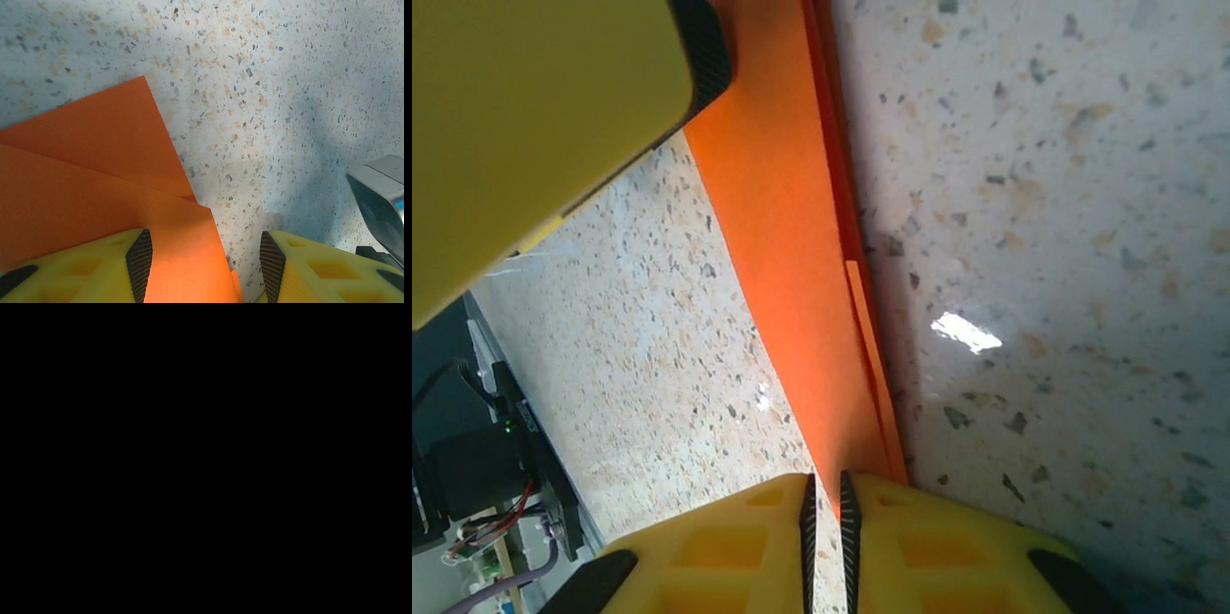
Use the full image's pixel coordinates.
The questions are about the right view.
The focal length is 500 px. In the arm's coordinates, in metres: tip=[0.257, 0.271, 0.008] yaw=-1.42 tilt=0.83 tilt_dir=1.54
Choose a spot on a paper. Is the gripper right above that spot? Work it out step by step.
Paper: pixel (795, 255)
Where the gripper would land: (847, 486)
Error right in the picture ≈ -0.013 m
Error up in the picture ≈ 0.043 m
Picture right, in the arm's axes = (cos(yaw), sin(yaw)) = (cos(-1.42), sin(-1.42)) = (0.150, -0.989)
Picture up, in the arm's axes = (-sin(yaw), cos(yaw)) = (0.989, 0.150)
Move = error right × picture right + error up × picture up = -0.013 × (0.150, -0.989) + 0.043 × (0.989, 0.150) = (0.041, 0.019) m
Goal = tip + move = (0.257, 0.271) + (0.041, 0.019) = (0.298, 0.290) m
Length of the move = √(0.041² + 0.019²) = 0.045 m
Lined up (within 0.02 m)? 0.045 ≥ 0.02, so no
